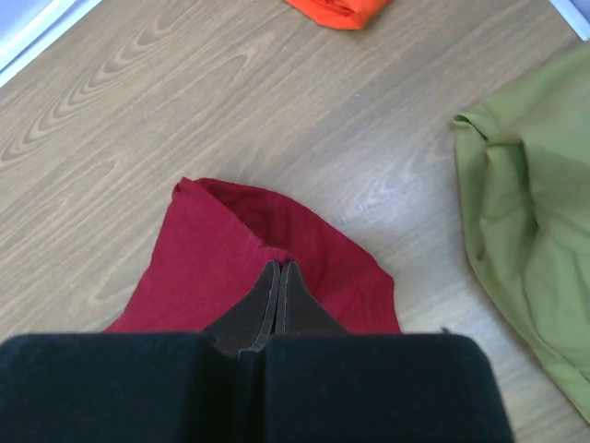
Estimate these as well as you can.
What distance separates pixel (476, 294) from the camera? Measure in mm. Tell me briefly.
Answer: Roughly 268 mm from the viewpoint.
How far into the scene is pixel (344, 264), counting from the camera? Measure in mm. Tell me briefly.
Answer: Roughly 282 mm.
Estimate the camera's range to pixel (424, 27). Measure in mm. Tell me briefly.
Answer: I'd estimate 281 mm.
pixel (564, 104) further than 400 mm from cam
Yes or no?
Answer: No
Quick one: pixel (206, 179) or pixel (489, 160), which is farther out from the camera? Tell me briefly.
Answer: That would be pixel (206, 179).
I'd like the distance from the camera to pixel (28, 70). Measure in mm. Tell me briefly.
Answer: That's 351 mm.
